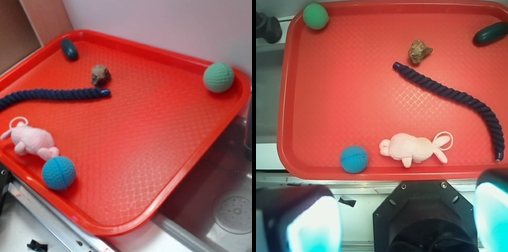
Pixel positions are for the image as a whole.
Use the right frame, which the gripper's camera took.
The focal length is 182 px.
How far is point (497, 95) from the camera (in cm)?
29.0
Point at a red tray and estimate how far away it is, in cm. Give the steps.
Pixel: (341, 87)
Endpoints: (406, 0), (406, 179)
Span in pixels = 179 - 0 = 179 px
Real span: about 28.8 cm
Distance = focal length * real span / span in pixels = 182 * 28.8 / 179 = 29.3 cm
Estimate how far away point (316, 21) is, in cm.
27.8
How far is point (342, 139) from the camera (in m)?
0.284
